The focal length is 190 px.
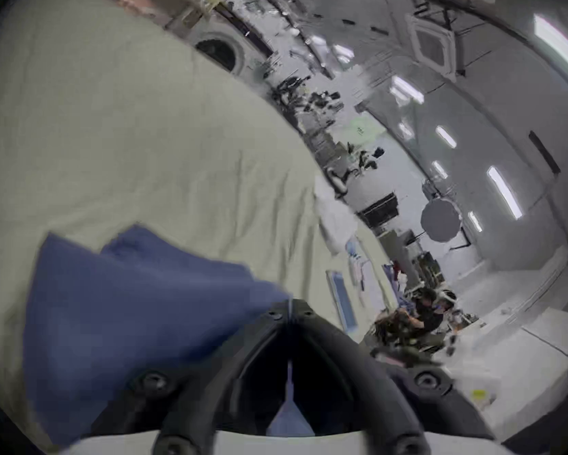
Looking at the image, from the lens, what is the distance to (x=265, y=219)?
339mm

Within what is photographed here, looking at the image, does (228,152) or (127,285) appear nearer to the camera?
(127,285)

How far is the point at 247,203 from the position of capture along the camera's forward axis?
0.317 meters

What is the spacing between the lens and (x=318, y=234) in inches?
19.49

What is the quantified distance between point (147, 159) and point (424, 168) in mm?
6976

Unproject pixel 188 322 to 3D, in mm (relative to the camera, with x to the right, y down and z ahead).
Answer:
(-81, 82, 141)

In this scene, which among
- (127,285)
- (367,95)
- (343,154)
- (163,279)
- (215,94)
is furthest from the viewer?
(367,95)

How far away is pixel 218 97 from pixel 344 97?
7.024 m

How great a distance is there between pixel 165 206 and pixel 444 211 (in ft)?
12.874

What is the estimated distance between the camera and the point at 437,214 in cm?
282.4

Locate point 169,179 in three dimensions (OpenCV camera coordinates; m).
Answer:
(-0.140, -0.056, 0.206)

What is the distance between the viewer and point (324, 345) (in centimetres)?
7.2

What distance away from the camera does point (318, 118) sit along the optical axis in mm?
4123

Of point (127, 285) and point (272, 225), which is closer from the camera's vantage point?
point (127, 285)

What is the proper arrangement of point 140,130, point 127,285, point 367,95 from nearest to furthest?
1. point 127,285
2. point 140,130
3. point 367,95

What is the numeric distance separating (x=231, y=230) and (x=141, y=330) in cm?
17.3

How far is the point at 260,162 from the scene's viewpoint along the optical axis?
441 millimetres

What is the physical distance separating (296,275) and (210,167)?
8.92 inches

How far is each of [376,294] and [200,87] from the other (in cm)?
87.9

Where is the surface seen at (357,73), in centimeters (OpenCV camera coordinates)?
(250.0, -522.2, 493.6)

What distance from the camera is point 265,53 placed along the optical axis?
1015 mm

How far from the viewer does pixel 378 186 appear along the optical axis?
502.0cm

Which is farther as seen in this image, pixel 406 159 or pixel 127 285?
pixel 406 159
